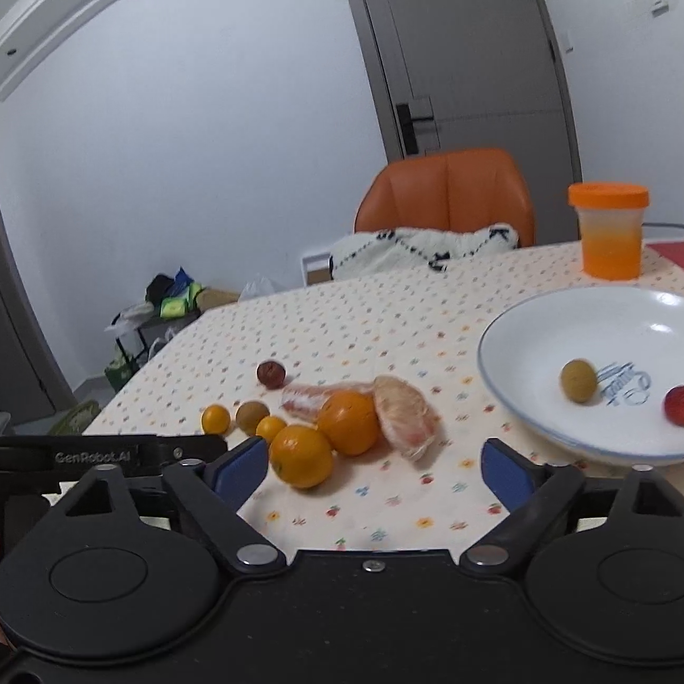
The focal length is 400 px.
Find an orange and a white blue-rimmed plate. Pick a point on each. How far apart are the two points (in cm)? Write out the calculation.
Orange: at (346, 419), depth ≈ 23.2 cm
White blue-rimmed plate: at (647, 343), depth ≈ 25.2 cm
Offset in the image plane ≈ 23.3 cm
Depth offset = 25.2 - 23.2 = 2.0 cm
Straight-line distance = √(offset in the image plane² + depth offset²) = √(23.3² + 2.0²) = 23.4 cm
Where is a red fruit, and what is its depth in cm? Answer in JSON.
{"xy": [679, 402], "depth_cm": 17.8}
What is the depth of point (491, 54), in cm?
129.7
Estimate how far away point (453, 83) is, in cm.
138.1
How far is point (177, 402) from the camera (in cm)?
35.8
